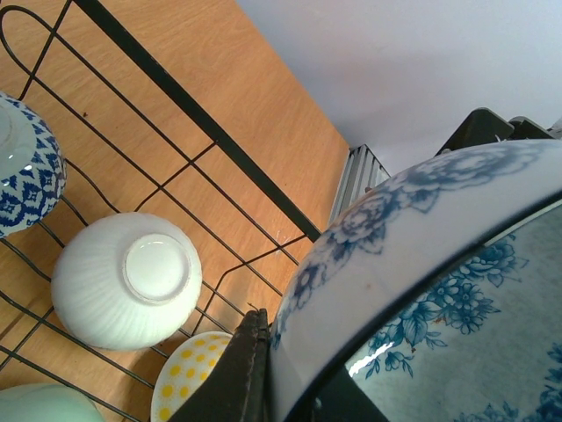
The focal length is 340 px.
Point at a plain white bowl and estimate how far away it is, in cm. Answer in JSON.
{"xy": [126, 286], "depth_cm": 24.3}
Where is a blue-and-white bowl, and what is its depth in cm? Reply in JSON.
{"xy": [32, 162], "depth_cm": 23.1}
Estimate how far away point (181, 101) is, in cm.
25.5
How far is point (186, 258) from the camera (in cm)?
27.9
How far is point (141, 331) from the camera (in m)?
0.255
